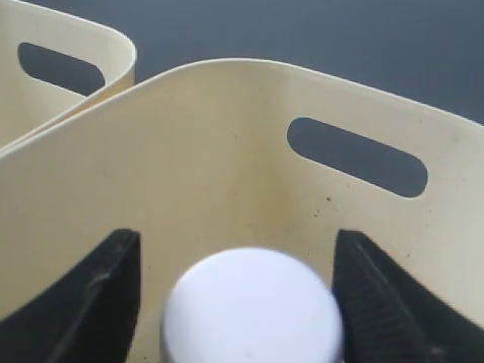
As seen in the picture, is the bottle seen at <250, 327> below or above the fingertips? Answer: Below.
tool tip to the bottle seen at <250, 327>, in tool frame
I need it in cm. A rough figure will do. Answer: Right 0 centimeters; down 0 centimeters; back 2 centimeters.
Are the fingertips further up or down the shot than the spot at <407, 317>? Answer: Up.
